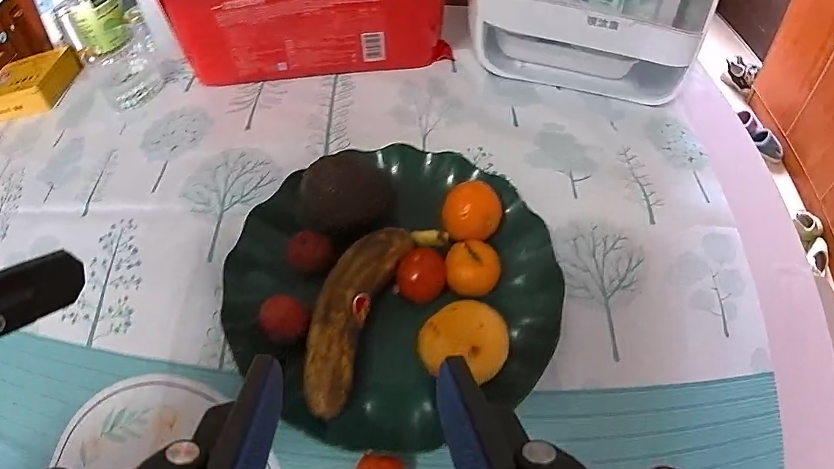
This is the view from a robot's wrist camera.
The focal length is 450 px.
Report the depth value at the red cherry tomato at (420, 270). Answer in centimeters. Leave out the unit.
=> 29.6
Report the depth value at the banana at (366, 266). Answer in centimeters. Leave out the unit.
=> 29.3
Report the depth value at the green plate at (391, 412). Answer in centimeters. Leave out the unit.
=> 27.1
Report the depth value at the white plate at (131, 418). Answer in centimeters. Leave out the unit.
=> 28.7
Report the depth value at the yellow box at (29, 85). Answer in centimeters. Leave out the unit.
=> 48.3
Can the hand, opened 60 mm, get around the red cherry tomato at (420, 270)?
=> Yes.
